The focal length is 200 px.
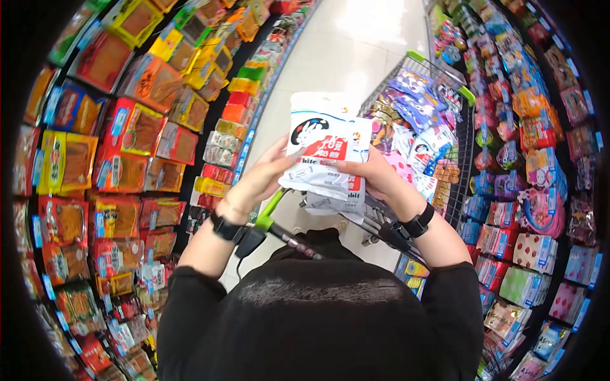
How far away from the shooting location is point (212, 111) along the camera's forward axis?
3.638ft

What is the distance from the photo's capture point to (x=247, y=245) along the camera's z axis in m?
0.322

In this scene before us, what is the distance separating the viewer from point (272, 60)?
1247 millimetres

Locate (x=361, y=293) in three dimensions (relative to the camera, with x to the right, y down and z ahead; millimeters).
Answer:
(66, 128, 230)

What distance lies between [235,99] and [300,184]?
3.846ft

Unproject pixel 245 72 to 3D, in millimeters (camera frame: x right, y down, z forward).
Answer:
(-487, -913, 1168)

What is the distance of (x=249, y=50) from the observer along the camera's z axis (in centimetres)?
115.2

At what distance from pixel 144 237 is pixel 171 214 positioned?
0.259 metres

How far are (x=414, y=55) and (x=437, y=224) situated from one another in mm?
785

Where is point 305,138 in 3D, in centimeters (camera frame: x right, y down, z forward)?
(-0.9, -9.3, 30.1)

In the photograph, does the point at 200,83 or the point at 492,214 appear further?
the point at 200,83

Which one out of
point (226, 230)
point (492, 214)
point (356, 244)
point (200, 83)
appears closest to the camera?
point (226, 230)

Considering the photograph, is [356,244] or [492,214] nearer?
[492,214]

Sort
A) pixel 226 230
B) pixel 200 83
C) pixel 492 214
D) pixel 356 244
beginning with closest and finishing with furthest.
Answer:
pixel 226 230, pixel 492 214, pixel 200 83, pixel 356 244

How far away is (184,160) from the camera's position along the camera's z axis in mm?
914

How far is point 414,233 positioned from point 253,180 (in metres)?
0.288

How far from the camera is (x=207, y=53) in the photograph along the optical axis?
2.443 ft

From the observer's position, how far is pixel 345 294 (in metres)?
0.228

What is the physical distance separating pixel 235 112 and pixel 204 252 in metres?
1.153

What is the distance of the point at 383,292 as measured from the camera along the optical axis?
0.229 metres

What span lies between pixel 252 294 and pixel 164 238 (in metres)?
1.010

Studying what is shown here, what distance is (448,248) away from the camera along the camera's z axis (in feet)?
0.921
